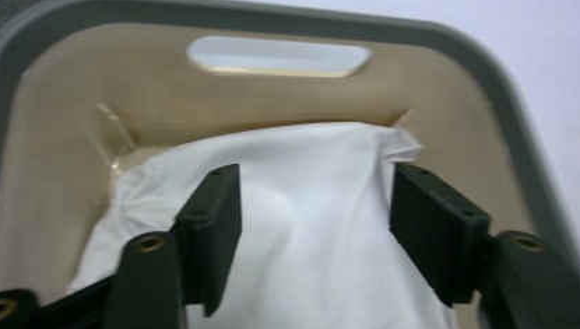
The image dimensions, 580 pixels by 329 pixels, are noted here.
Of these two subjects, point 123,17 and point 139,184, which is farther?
point 139,184

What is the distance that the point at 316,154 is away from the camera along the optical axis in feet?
0.57

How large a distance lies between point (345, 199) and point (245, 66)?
114mm

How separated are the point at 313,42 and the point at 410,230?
3.31 inches

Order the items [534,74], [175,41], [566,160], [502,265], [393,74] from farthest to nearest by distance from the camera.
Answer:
[534,74] → [566,160] → [393,74] → [175,41] → [502,265]

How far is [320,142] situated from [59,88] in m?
0.12

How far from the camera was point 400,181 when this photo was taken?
0.317ft

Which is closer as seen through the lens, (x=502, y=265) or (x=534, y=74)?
(x=502, y=265)

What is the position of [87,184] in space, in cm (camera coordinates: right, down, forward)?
(-9.1, 0.9, 13.6)

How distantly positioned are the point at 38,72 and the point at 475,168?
183 millimetres

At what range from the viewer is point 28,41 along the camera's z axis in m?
0.10

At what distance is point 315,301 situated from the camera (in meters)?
0.16

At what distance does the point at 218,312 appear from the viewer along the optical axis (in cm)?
15.0

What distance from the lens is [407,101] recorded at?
0.17 meters

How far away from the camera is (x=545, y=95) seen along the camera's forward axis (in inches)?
10.84

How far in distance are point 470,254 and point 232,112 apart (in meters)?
0.13

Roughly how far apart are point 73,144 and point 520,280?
0.15 m

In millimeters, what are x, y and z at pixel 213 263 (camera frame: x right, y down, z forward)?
(-18, 23, 72)

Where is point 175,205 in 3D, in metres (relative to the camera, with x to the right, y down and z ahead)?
(-0.063, 0.022, 0.168)

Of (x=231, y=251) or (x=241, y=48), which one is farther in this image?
(x=241, y=48)

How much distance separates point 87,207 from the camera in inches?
5.40

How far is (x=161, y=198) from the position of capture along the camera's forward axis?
16.8 cm

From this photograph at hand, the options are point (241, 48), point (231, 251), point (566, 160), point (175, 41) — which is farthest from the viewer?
point (566, 160)
